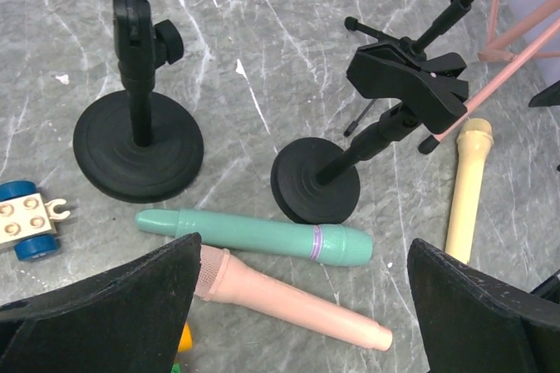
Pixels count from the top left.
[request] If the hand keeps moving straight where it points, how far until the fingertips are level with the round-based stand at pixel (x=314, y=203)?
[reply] Roughly 17.0 cm ahead of the tips.
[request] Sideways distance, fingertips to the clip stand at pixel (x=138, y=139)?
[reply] From here, 15.8 cm left.
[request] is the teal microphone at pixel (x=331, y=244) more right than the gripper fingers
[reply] Yes.
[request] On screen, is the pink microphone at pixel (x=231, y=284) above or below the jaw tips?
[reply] The pink microphone at pixel (x=231, y=284) appears below the jaw tips in the image.
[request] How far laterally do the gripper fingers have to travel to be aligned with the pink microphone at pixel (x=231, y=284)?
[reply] 7.0 cm left.
